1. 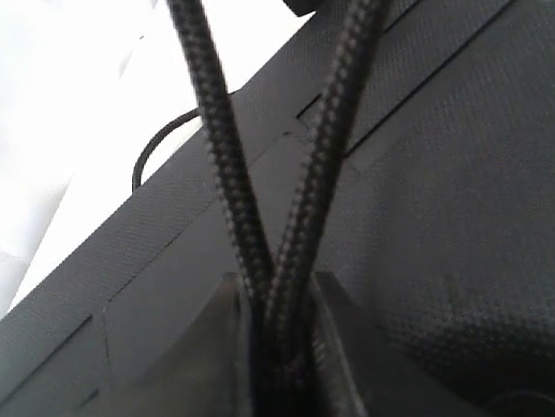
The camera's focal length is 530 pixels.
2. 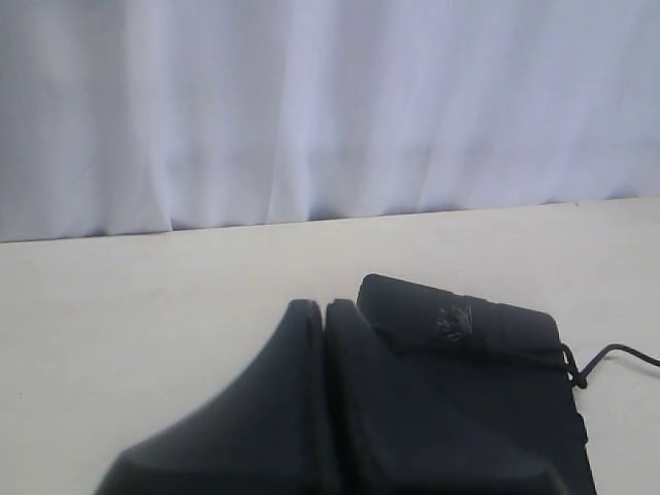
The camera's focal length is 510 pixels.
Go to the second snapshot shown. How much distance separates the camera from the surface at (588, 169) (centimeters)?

88.5cm

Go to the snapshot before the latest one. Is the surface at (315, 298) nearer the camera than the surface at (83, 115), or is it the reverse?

The surface at (315, 298)

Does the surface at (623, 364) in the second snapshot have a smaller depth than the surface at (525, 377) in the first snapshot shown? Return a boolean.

False

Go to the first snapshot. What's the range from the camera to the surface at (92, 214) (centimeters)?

43.3cm

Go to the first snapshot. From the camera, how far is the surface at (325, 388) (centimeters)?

8.5cm

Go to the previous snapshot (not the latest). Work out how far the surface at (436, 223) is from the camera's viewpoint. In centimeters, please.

12.7cm

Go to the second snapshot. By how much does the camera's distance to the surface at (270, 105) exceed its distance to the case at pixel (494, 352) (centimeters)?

13.8cm

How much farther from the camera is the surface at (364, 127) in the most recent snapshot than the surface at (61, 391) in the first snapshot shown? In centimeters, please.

51.7cm

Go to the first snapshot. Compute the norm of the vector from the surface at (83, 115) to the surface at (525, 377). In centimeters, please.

54.0cm

